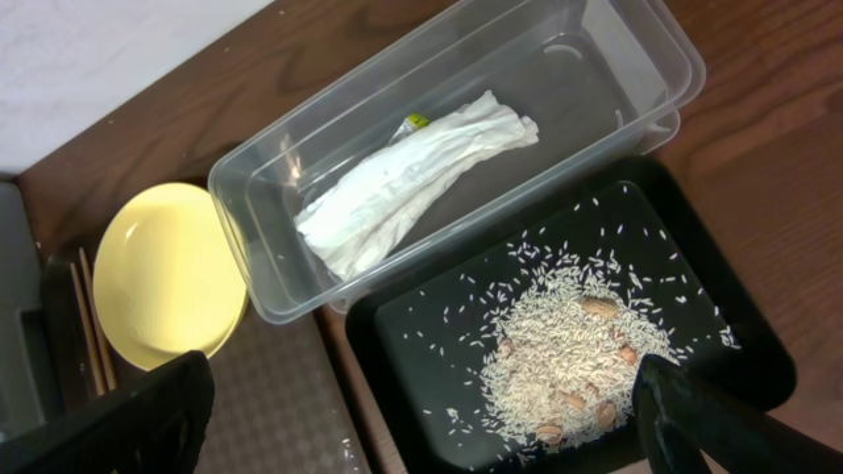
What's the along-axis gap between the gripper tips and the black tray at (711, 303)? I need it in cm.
Approx. 19.3cm.
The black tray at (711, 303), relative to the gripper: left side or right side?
Right.
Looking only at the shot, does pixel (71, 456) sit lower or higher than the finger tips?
Lower.
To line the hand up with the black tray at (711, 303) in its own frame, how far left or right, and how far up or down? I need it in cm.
Right 21.5cm / down 10.4cm.
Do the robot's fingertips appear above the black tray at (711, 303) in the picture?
No.
